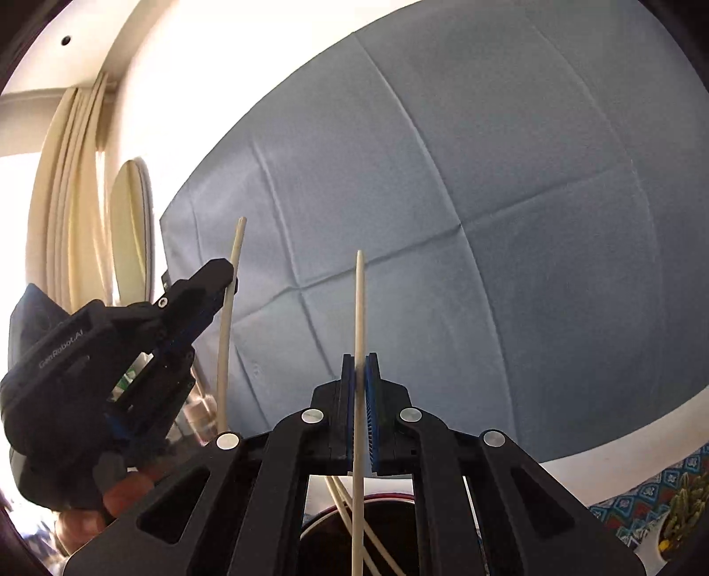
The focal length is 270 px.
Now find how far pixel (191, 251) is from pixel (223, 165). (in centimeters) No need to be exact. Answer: roughly 18 centimeters
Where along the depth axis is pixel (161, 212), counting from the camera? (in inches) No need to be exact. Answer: roughly 20 inches
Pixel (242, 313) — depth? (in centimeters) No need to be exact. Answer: roughly 41 centimeters
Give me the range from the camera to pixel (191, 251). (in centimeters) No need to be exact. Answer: roughly 46 centimeters
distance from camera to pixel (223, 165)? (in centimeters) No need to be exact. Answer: roughly 38 centimeters
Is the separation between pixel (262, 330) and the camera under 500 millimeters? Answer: yes
